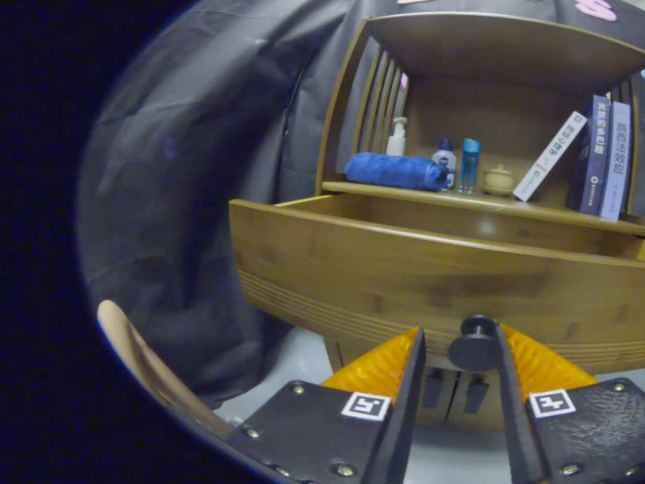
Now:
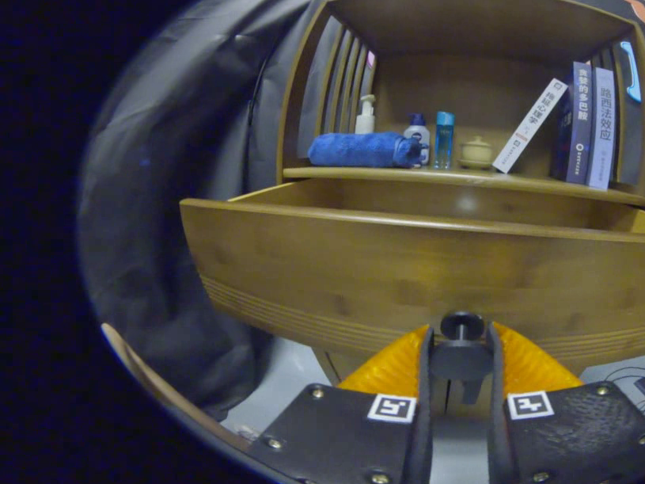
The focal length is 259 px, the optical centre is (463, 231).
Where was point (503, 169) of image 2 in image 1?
[522, 198]
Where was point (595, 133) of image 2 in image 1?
[609, 167]
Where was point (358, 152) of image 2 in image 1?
[393, 173]
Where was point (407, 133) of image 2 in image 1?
[436, 157]
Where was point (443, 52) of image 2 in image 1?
[473, 80]
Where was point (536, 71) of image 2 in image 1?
[558, 101]
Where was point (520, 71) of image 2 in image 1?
[542, 101]
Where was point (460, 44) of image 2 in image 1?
[489, 73]
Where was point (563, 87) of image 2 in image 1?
[583, 120]
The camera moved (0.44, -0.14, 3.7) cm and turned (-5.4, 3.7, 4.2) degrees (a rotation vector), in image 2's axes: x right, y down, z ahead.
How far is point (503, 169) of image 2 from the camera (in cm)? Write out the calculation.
Same point in image 1: (522, 198)
Lens distortion: too large to triangulate
Depth ≈ 46.7 cm
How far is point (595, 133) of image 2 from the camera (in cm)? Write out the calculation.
Same point in image 1: (609, 167)
Lens distortion: too large to triangulate
Depth ≈ 35.2 cm
